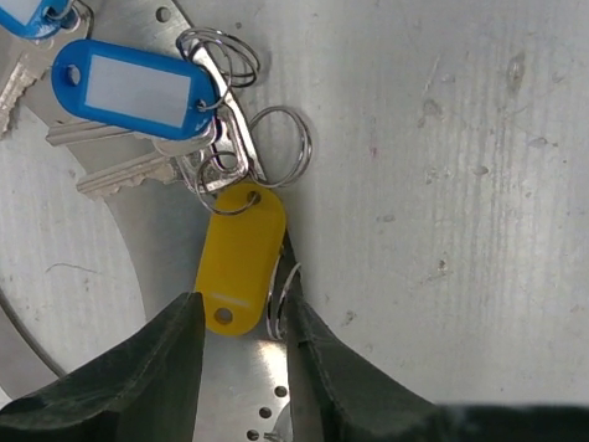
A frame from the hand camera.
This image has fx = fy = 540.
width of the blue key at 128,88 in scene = 22 millimeters
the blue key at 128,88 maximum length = 49 millimeters
